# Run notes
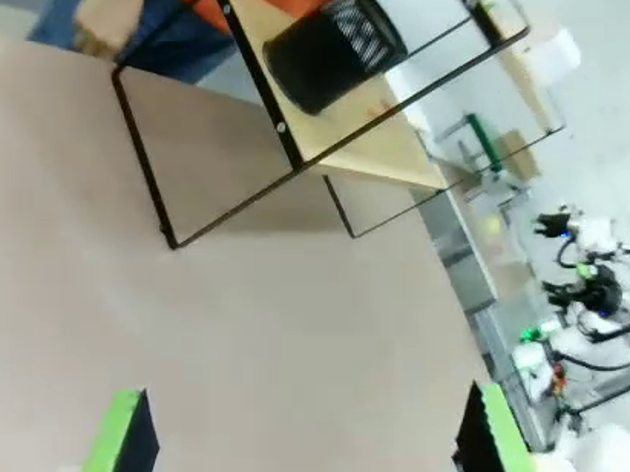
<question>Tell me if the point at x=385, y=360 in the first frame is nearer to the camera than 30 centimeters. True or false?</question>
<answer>False</answer>
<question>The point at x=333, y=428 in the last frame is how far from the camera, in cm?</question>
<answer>60.9 centimeters</answer>
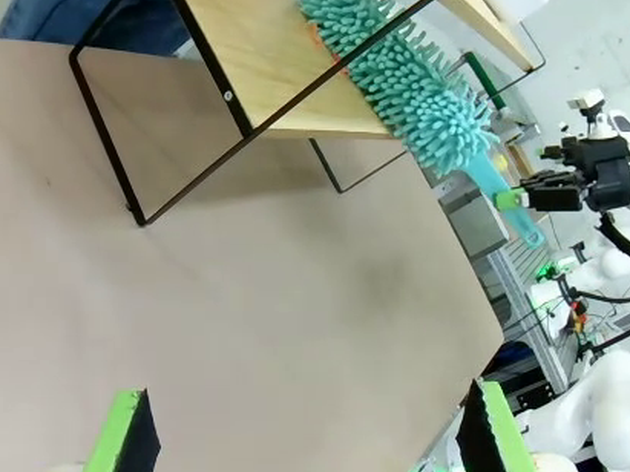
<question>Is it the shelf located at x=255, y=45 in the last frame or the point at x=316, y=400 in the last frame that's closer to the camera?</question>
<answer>The shelf located at x=255, y=45 in the last frame</answer>
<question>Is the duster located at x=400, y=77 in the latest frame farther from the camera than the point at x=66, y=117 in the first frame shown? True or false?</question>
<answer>True</answer>
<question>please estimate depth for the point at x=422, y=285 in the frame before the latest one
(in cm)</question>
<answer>107.5 centimeters</answer>
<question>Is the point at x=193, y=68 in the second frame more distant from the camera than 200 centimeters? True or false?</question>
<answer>False</answer>
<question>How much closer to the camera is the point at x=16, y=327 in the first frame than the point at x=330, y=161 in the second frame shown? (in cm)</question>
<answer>55.0 centimeters</answer>
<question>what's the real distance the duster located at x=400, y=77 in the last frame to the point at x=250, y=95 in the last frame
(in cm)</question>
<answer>22.0 centimeters</answer>
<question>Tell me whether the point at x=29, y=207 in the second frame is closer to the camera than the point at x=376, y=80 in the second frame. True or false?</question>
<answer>True</answer>
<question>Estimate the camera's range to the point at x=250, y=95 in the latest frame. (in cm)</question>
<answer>43.7 centimeters</answer>
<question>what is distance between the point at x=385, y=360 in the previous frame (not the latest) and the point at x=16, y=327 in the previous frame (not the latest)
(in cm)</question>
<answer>56.8 centimeters</answer>
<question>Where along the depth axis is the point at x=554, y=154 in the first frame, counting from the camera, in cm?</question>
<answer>332.0 centimeters</answer>
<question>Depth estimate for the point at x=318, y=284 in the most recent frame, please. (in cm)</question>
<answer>71.5 centimeters</answer>
